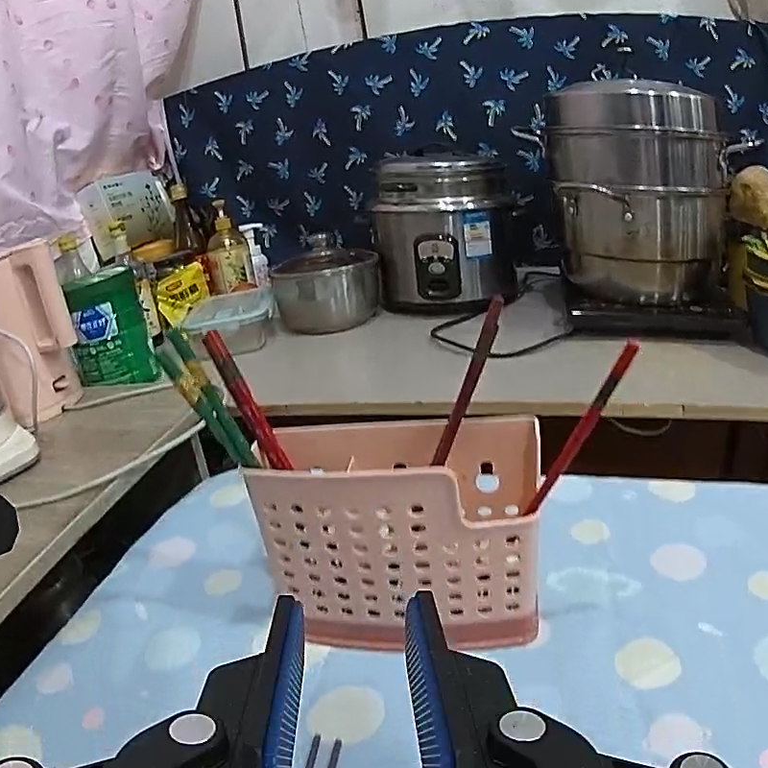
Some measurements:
the pink utensil basket seen at column 362, row 527–the dark red chopstick seen at column 213, row 341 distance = 15.8 cm
the pink utensil basket width across = 17.7 cm
viewer distance to the pink utensil basket = 36.3 cm
